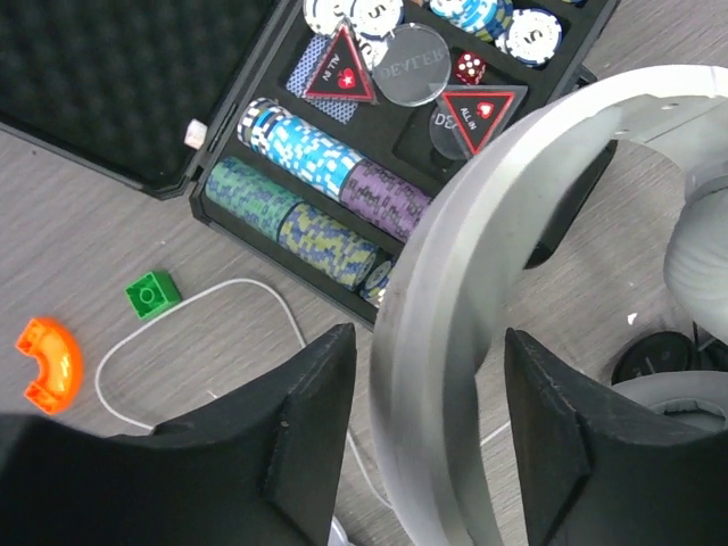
- Is the 0.8 in opening of the gripper too small for the green brick at column 154, row 295? (yes/no)
= Yes
- vertically in the picture, does the green brick at column 154, row 295 go down or up to reach the poker-chip case at column 90, row 74?
= up
- If the camera stays put, does the green brick at column 154, row 295 need to go right or left to end up horizontally centred?
= right
- In which horizontal direction must the poker-chip case at column 90, row 74 be translated to be centred in the frame?
= right
